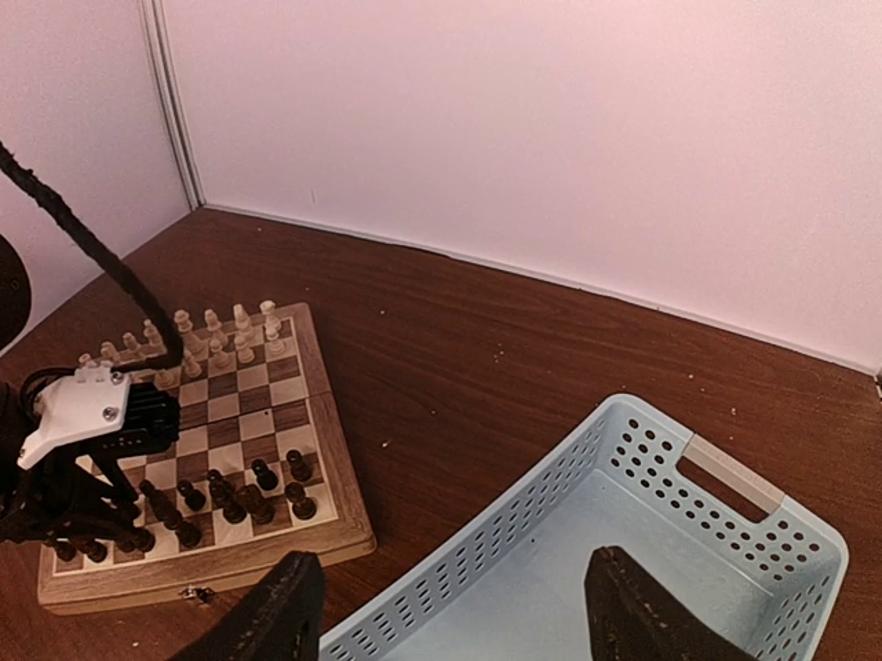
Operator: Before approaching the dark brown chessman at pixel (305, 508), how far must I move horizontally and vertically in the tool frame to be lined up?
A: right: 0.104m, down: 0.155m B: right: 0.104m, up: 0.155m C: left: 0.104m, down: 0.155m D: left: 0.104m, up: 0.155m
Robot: C: left: 0.104m, down: 0.155m
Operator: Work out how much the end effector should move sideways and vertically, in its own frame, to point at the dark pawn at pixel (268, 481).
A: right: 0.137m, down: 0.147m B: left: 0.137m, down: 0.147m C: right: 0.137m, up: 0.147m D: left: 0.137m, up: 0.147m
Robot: B: left: 0.137m, down: 0.147m
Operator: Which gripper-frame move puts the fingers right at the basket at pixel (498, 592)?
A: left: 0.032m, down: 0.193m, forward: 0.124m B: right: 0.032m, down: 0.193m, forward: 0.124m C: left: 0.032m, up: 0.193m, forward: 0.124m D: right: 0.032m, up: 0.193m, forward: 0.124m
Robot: B: right: 0.032m, down: 0.193m, forward: 0.124m
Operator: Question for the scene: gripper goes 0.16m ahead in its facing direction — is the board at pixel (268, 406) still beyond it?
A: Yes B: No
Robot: A: Yes
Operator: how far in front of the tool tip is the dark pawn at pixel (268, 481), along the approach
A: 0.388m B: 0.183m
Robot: B: 0.183m
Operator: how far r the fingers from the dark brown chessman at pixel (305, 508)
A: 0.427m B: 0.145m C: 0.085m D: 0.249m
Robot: D: 0.249m
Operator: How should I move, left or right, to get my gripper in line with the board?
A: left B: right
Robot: A: left
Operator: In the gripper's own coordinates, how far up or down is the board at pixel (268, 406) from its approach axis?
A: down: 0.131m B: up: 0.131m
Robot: A: down: 0.131m
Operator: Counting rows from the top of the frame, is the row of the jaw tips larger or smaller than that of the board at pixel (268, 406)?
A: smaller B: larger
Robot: B: larger
